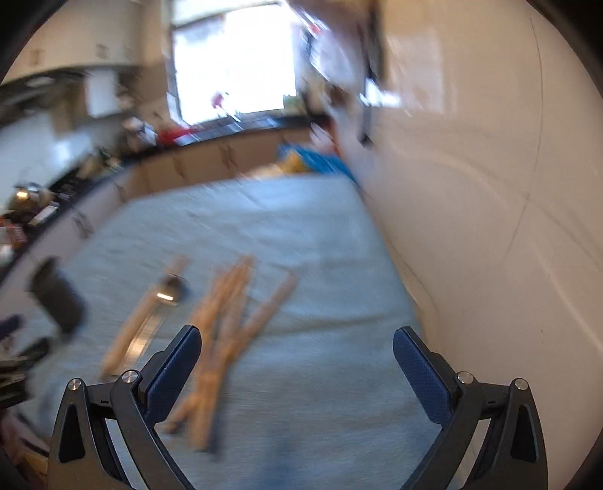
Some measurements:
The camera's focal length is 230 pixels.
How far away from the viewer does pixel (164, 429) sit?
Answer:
140 mm.
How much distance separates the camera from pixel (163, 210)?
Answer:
524 mm.
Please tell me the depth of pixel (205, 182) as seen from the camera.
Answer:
1541 mm.
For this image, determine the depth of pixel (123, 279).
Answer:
314 mm.
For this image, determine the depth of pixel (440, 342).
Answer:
330 mm.
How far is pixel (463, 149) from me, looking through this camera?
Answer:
229 mm.
